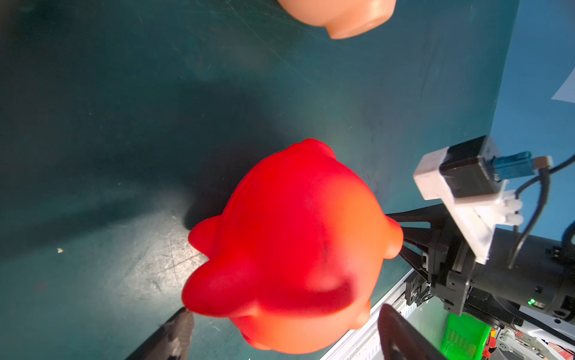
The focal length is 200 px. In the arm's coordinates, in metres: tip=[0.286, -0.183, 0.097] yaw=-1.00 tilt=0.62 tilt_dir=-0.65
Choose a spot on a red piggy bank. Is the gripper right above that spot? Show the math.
Red piggy bank: pixel (296, 243)
Spot straight below the gripper: (284, 300)
Gap right in the picture ≈ 0.003 m
Gap up in the picture ≈ 0.030 m
Picture right, in the arm's axes = (cos(yaw), sin(yaw)) = (cos(-1.00), sin(-1.00)) = (0.540, -0.841)
Picture up, in the arm's axes = (-sin(yaw), cos(yaw)) = (0.841, 0.540)
Move = gap right × picture right + gap up × picture up = 0.003 × (0.540, -0.841) + 0.030 × (0.841, 0.540) = (0.027, 0.014) m
Goal = tip + move = (0.286, -0.183) + (0.027, 0.014) = (0.313, -0.169) m
Length of the move = √(0.027² + 0.014²) = 0.030 m
Lined up (within 0.02 m)? 0.030 ≥ 0.02, so no
